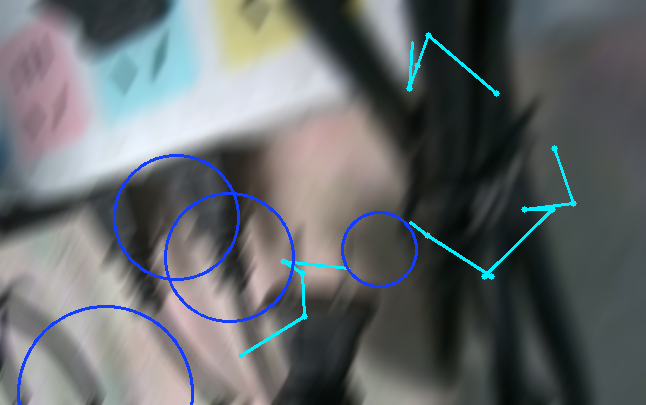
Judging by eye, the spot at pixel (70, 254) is 15.4 cm from the camera.
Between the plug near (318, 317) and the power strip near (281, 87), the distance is 4.7 cm.
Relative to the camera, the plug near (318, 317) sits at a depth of 7.6 cm.
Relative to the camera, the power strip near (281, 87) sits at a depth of 6.9 cm.
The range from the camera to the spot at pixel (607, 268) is 8.5 cm.
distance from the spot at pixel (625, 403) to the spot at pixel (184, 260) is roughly 14.0 cm
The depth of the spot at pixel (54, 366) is 17.4 cm.
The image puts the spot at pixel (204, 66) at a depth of 7.4 cm.
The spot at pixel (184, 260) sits 13.0 cm from the camera.
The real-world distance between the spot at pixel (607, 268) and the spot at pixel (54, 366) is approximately 24.3 cm.
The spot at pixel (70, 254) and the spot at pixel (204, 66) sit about 13.4 cm from each other.
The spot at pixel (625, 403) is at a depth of 8.8 cm.
